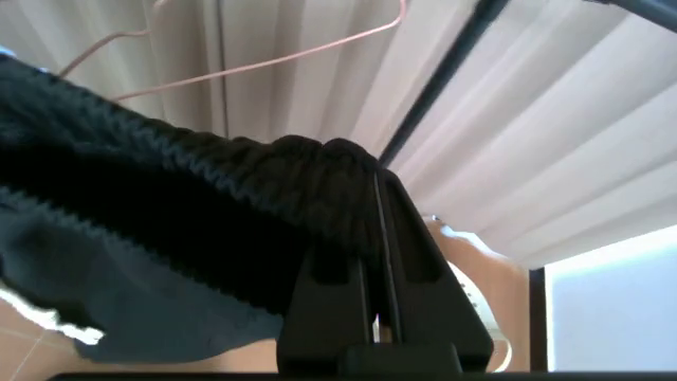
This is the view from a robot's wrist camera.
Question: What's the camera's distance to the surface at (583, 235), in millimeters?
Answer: 1231 mm

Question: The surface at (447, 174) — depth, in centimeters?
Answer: 118.0 cm

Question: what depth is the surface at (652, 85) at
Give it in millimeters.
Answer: 710 mm

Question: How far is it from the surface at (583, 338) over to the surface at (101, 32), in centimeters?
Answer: 184.5 cm

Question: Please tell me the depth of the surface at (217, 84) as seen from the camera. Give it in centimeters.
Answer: 98.8 cm

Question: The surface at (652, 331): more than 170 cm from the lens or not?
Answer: no

